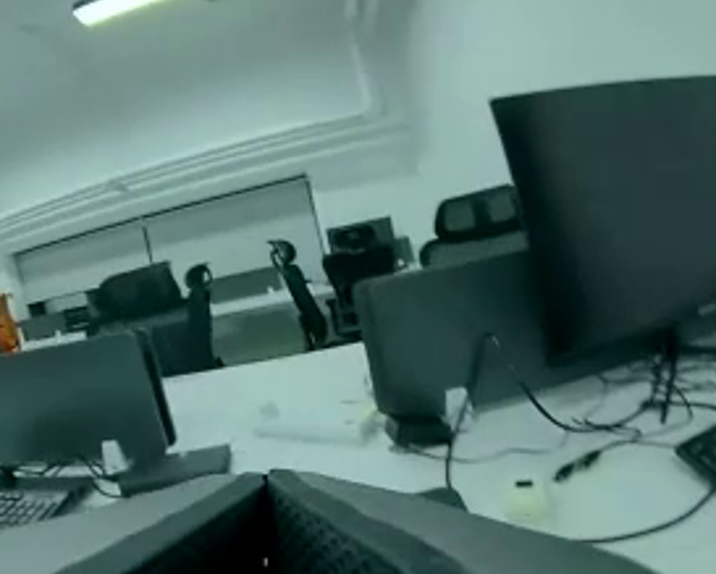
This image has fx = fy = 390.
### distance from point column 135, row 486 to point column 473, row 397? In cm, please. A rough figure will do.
Roughly 57cm

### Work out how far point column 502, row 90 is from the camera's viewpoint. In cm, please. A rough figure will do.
Roughly 192cm

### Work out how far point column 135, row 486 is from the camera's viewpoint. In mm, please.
Roughly 531mm

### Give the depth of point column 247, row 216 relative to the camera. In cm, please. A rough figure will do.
Roughly 373cm

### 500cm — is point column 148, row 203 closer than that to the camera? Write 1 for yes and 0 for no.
1

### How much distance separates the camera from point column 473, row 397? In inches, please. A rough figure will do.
Roughly 25in

